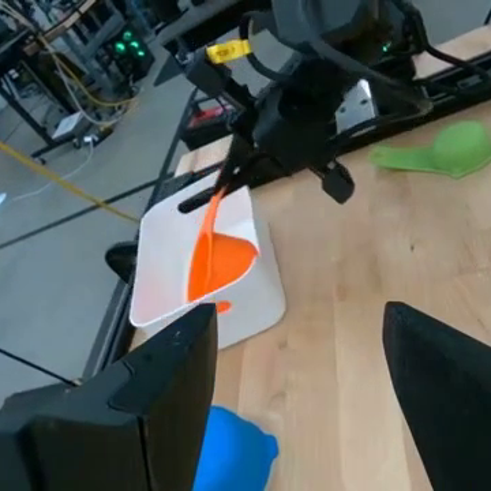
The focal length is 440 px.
How far ahead of the fingertips is the orange measuring cup at <224, 253>, measured along the gripper's pointing direction? Answer: 32.9 centimetres
Should you shift left or right to be lined up with the orange measuring cup at <224, 253>? Answer: Left
